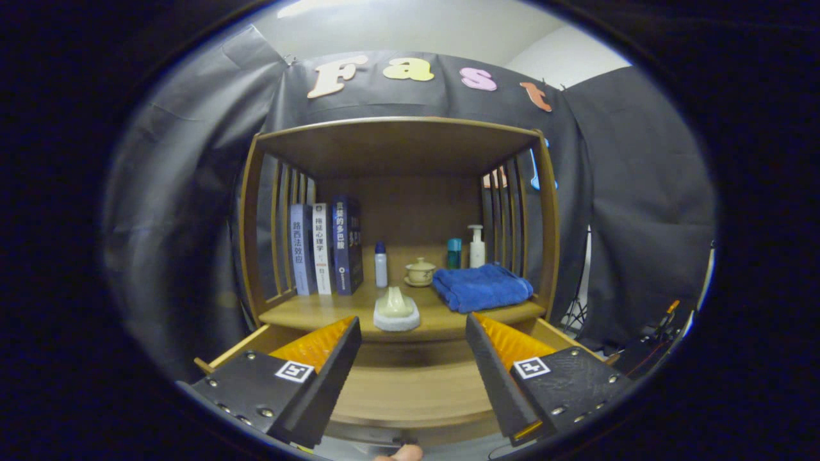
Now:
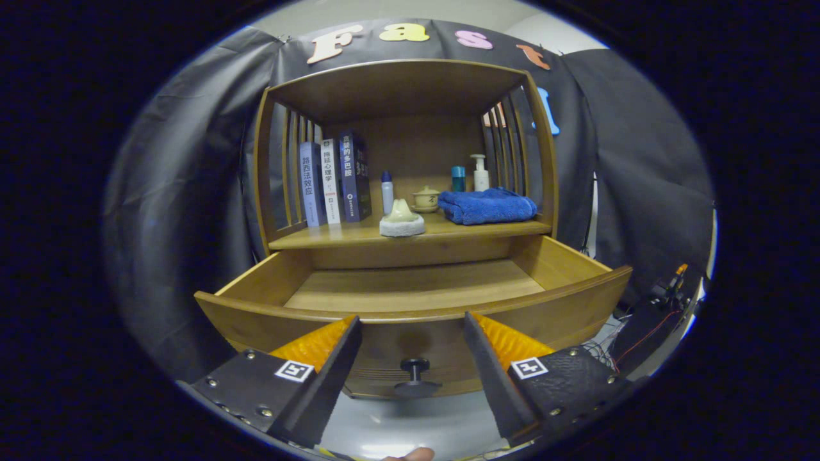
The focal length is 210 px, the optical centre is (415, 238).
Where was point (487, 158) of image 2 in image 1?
[484, 226]
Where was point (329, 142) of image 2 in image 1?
[322, 207]
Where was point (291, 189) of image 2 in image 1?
[280, 251]
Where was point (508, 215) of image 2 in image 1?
[504, 302]
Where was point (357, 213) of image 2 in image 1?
[348, 286]
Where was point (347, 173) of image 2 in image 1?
[340, 245]
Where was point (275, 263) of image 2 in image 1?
[266, 336]
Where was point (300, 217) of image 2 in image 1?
[290, 284]
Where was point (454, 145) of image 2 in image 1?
[451, 208]
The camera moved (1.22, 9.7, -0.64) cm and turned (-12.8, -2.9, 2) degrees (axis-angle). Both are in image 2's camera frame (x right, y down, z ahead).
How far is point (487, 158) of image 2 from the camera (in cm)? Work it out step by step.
Same point in image 1: (484, 226)
Lens distortion: too large to triangulate
Depth ~ 58.8 cm
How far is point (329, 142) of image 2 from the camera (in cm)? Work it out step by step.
Same point in image 1: (322, 207)
Lens distortion: too large to triangulate
Depth ~ 44.5 cm
